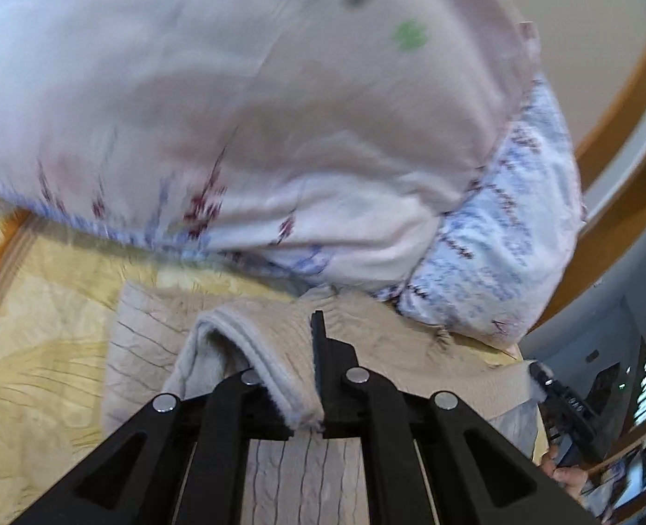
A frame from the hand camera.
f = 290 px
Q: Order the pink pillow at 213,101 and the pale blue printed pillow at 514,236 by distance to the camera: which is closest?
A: the pink pillow
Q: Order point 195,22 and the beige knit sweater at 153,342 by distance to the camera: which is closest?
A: point 195,22
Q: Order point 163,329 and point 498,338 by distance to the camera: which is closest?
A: point 163,329
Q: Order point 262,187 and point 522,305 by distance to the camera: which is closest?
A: point 262,187
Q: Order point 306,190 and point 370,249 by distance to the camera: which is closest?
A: point 306,190
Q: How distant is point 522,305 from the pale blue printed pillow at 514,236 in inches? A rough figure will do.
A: 5 in
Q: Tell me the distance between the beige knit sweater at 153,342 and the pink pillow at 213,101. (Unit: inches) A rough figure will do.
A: 5 in
